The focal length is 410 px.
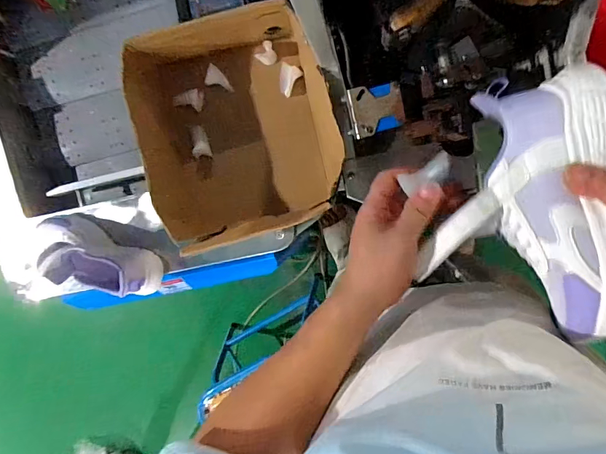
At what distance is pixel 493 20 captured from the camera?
75.3 cm

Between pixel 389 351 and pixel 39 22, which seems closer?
pixel 389 351

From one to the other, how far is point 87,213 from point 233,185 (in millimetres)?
296

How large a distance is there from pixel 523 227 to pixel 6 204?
914 millimetres

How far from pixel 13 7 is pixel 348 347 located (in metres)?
0.828

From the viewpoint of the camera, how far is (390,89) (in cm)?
46.3

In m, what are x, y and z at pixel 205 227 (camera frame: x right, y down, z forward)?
(-0.155, 0.001, 0.655)

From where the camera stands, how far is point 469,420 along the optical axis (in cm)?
26.6

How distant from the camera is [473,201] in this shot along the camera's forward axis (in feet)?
1.215

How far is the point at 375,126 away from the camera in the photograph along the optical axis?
473mm

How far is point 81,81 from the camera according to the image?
81.0 cm

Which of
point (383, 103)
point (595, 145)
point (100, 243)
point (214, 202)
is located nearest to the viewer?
point (595, 145)

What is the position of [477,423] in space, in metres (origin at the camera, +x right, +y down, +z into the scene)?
(0.115, 0.130, 0.263)

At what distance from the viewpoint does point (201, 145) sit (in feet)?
2.305

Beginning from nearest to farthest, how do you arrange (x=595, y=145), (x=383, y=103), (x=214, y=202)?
(x=595, y=145), (x=383, y=103), (x=214, y=202)

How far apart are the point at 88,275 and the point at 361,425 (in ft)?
2.092

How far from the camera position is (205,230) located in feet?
2.145

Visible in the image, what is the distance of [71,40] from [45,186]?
0.296m

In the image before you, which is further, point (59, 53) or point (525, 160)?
point (59, 53)

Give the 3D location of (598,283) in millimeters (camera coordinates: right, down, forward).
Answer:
(250, 48, 334)

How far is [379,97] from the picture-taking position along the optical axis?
467 mm

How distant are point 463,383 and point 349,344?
0.121 metres

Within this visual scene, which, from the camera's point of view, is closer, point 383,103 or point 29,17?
point 383,103
